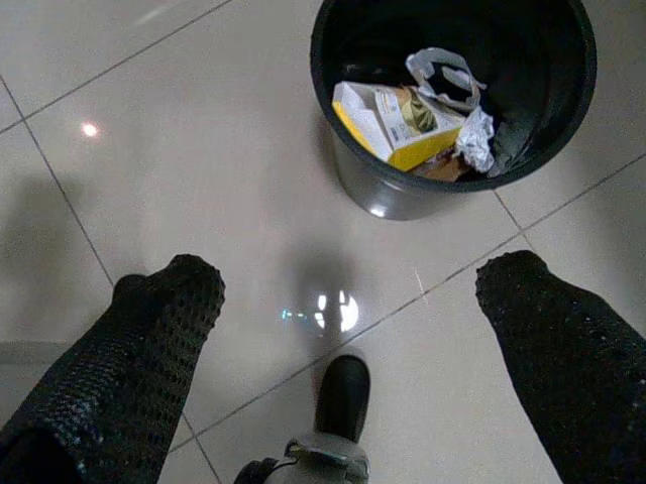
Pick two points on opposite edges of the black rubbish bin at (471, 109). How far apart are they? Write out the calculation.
True size ≈ 23.8 cm
Edge pixels: (323, 109), (586, 109)
Size in pixels = 586 - 323 = 263 px
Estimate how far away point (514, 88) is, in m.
0.475
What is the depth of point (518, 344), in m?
0.086
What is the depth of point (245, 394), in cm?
59.1
